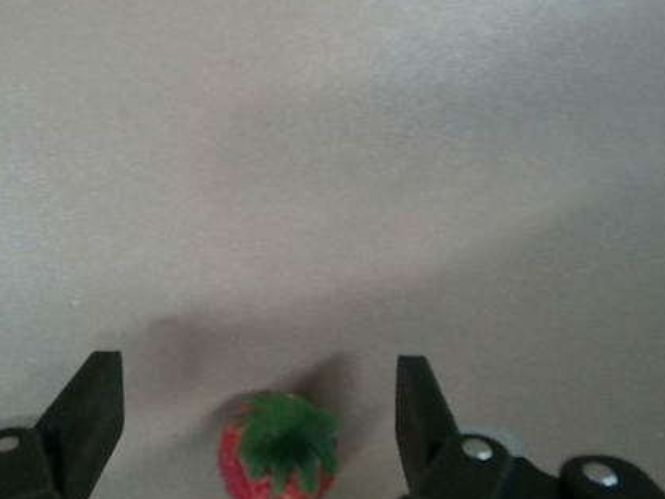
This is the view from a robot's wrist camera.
Along the camera's viewing axis, the small red strawberry at pixel (278,479) is fifteen centimetres out.
